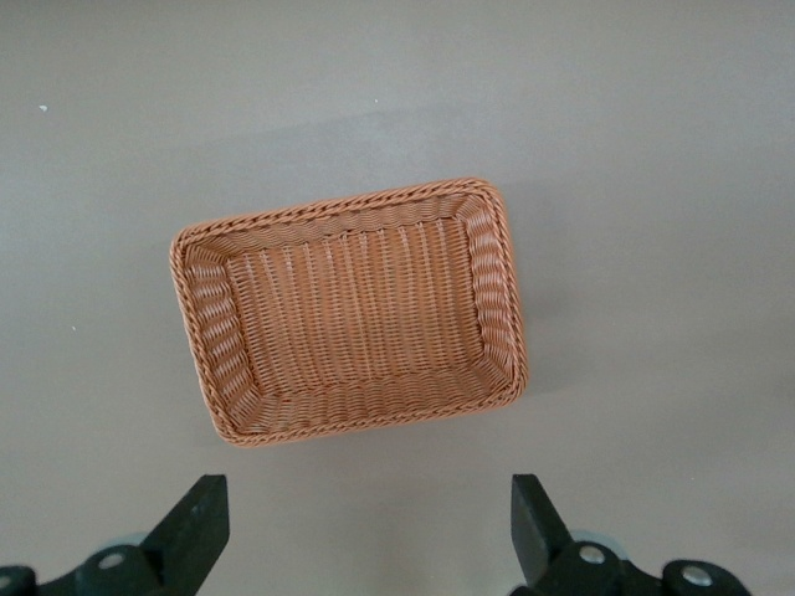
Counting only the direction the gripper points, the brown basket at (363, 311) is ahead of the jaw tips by 39.3cm.
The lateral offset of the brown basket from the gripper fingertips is 3.4cm left.
